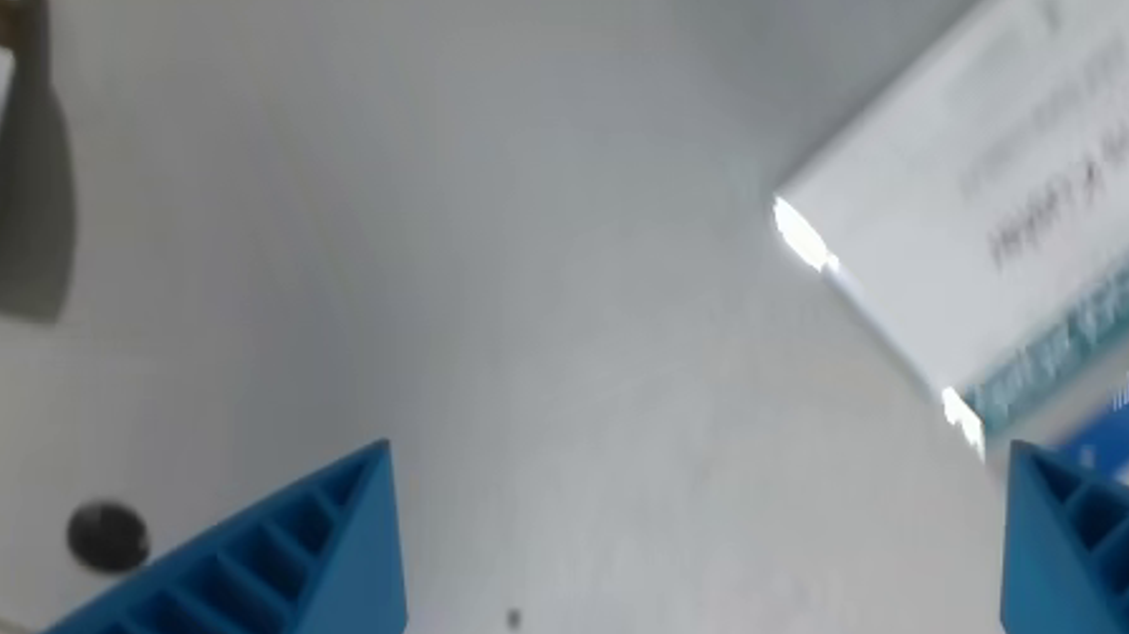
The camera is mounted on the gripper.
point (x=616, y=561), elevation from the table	0.0 centimeters
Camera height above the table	30.5 centimeters
